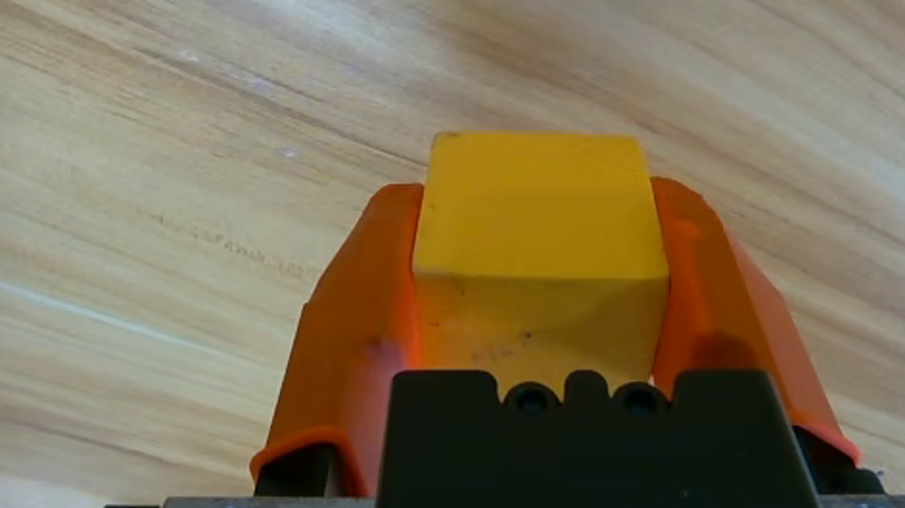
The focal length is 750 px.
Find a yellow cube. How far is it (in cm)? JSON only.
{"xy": [541, 259], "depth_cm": 12.1}
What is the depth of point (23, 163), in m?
0.213
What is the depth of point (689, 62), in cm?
21.3
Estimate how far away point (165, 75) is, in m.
0.203
